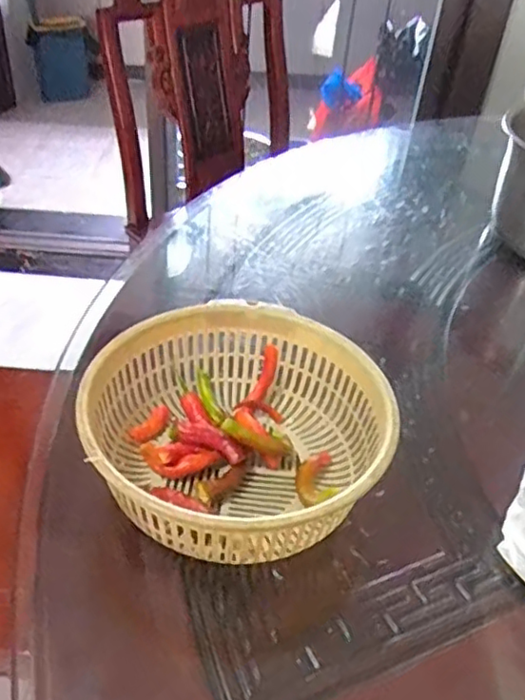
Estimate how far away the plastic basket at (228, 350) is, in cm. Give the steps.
Edge pixels: (77, 431), (399, 431)
True size ~ 21.3 cm
Apparent size = 399 - 77 = 322 px
Focal length ~ 640 px
Distance = focal length * true size / apparent size = 640 * 21.3 / 322 = 42.3 cm
